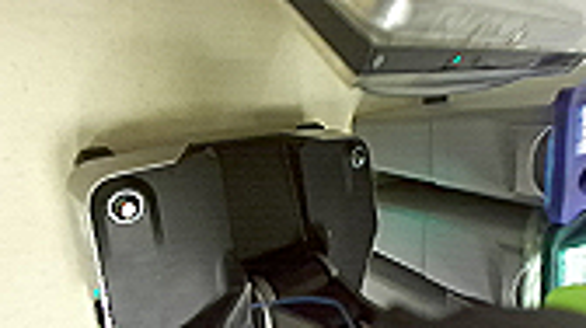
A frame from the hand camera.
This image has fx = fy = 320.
is the camera less than 40 centimeters away from the spot at <413, 113>

no

Which is the more faraway one, the spot at <573, 88> or the spot at <148, 33>?

the spot at <148, 33>

Relative to the camera, is the spot at <1, 144> farther off than the spot at <162, 50>?

no

